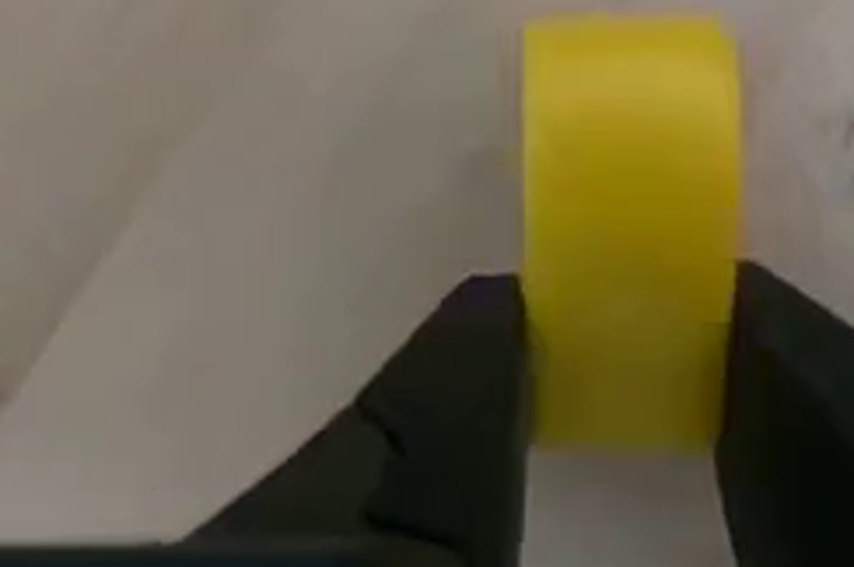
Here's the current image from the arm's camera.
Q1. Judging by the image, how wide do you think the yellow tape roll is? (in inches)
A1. 0.7 inches

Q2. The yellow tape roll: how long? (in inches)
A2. 1.4 inches

